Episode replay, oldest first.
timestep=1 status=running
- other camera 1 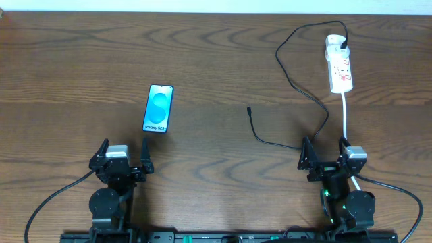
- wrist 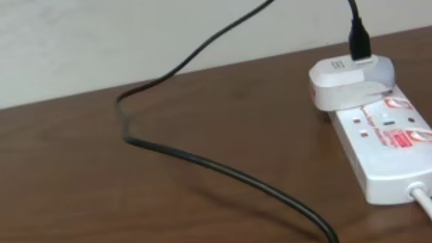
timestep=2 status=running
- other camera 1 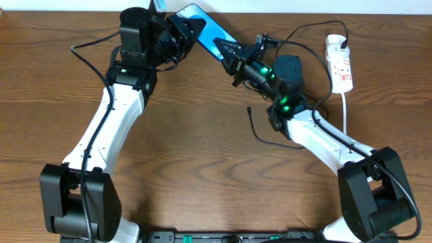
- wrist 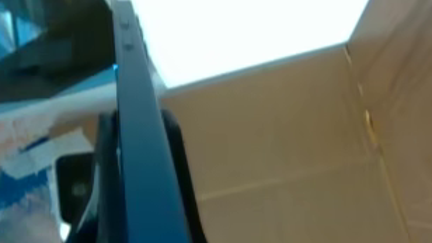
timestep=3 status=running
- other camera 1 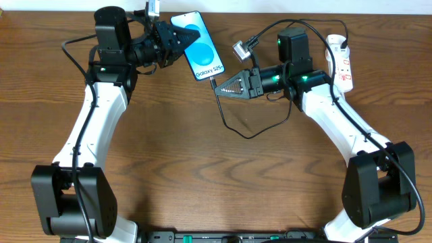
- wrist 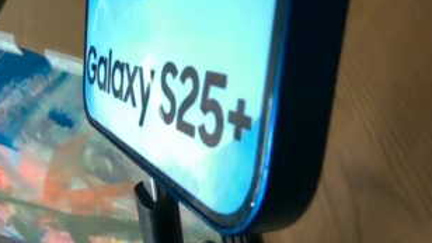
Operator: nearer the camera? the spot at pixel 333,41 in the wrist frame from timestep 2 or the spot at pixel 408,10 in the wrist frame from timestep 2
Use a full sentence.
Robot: That would be the spot at pixel 408,10 in the wrist frame from timestep 2.
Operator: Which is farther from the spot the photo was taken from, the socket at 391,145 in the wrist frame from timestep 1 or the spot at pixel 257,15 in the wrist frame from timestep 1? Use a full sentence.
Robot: The spot at pixel 257,15 in the wrist frame from timestep 1 is deeper.
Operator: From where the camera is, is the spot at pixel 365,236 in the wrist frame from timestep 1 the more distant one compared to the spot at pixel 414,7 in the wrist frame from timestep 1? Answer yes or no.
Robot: no
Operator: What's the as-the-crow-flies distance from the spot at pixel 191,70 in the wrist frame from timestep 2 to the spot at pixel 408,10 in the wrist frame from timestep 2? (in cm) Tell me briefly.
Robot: Roughly 39.7 cm.
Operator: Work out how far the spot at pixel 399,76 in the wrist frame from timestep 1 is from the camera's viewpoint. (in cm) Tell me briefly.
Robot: 50.8 cm.
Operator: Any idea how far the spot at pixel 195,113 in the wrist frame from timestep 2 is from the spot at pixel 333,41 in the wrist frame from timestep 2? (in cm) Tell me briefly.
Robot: They're about 28.4 cm apart.
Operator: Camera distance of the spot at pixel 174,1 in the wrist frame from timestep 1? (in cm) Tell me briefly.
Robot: Roughly 58.1 cm.
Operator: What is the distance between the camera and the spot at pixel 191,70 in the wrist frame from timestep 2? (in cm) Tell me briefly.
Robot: It's 88.5 cm away.
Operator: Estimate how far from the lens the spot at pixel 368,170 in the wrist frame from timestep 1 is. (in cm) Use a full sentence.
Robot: The camera is 34.6 cm from the spot at pixel 368,170 in the wrist frame from timestep 1.
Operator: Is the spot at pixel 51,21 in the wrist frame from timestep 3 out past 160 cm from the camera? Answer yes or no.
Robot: no
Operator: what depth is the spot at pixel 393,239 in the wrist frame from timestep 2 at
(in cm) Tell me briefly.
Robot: Depth: 81.3 cm.
